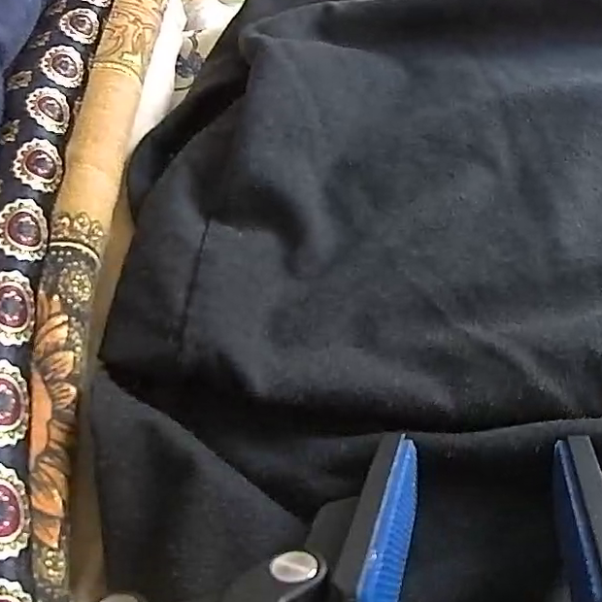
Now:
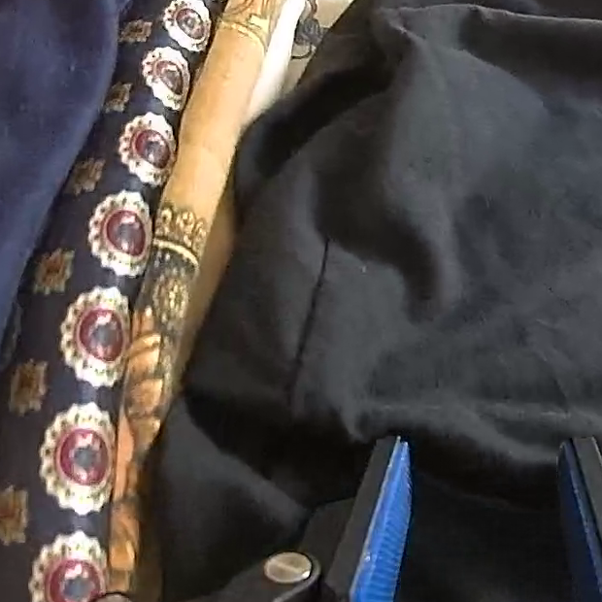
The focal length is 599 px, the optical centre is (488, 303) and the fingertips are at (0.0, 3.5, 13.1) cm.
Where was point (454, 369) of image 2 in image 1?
[335, 306]
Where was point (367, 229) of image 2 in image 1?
[240, 204]
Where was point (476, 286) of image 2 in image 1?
[347, 233]
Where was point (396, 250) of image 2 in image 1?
[269, 217]
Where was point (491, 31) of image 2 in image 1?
[343, 19]
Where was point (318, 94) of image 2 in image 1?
[196, 109]
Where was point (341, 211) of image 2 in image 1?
[215, 193]
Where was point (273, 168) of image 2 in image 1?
[157, 174]
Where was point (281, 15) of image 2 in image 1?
[154, 50]
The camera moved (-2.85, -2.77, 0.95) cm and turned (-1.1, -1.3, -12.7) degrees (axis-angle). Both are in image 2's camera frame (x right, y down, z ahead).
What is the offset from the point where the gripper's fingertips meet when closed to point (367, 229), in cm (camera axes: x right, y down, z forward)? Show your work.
Same point in image 1: (240, 204)
Lens distortion: too large to triangulate
Depth ≈ 15.0 cm
Right of the camera = (x − centre x) × depth / focal length = (367 − 488) × 15.0 / 599 = -3.0 cm
Down from the camera = (y − centre y) × depth / focal length = (229 − 303) × 15.0 / 599 = -1.9 cm
From the fingertips = (right, down, depth) − fingertips = (-3.0, -1.9, 15.0) − (0.0, 3.5, 13.1) = (-3.0, -5.4, 1.9) cm
Is that point where the fingertips would close? no
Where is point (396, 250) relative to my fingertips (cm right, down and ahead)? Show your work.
Same point in image 1: (269, 217)
Lens distortion: too large to triangulate
Depth ≈ 15.1 cm
Right of the camera = (x − centre x) × depth / focal length = (396 − 488) × 15.1 / 599 = -2.3 cm
Down from the camera = (y − centre y) × depth / focal length = (250 − 303) × 15.1 / 599 = -1.3 cm
From the fingertips = (right, down, depth) − fingertips = (-2.3, -1.3, 15.1) − (0.0, 3.5, 13.1) = (-2.3, -4.8, 2.0) cm
Is that point where the fingertips would close? no
